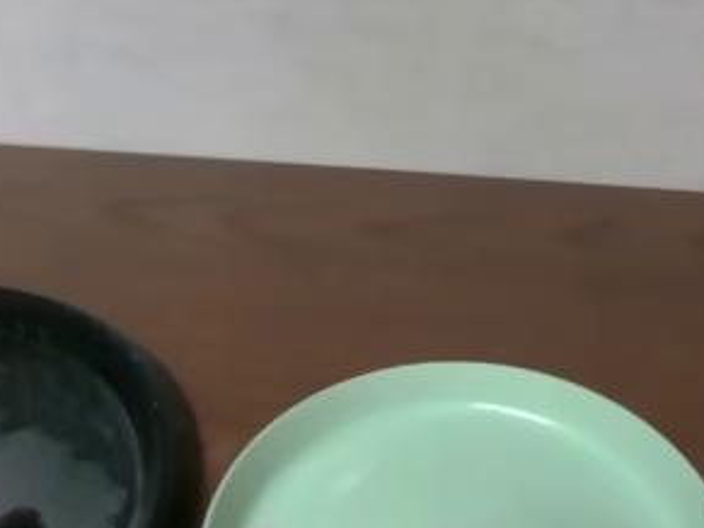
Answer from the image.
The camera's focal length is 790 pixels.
What's the distance to pixel <124, 475> from the camera position, in m? Leave out the unit. 0.343
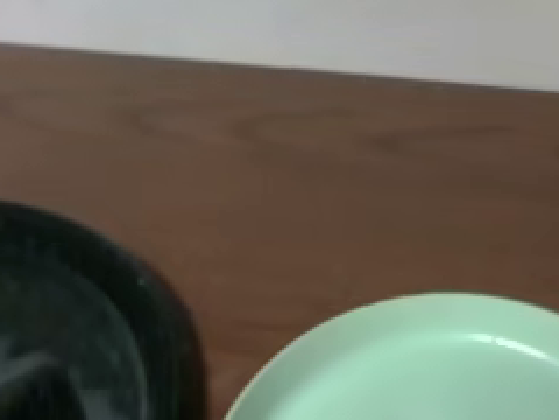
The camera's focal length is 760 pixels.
What's the distance to pixel <64, 337> from the camera position, in m? Leave out the unit. 0.403
